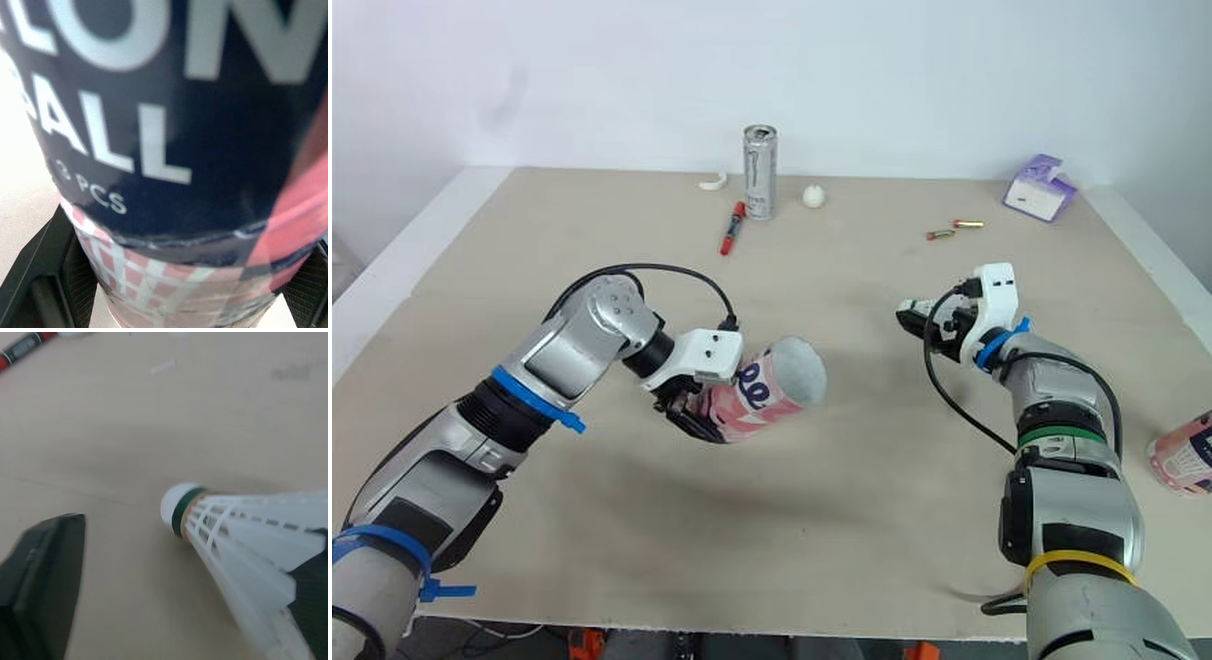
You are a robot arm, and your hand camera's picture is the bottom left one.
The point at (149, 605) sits 4.3 inches from the camera.
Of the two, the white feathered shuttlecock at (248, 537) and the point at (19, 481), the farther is the point at (19, 481).
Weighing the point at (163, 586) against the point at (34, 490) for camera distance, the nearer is the point at (163, 586).
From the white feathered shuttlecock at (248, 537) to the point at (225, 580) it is 0.6 inches.
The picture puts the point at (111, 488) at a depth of 6.2 inches.
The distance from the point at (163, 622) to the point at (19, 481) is 5.3 inches.
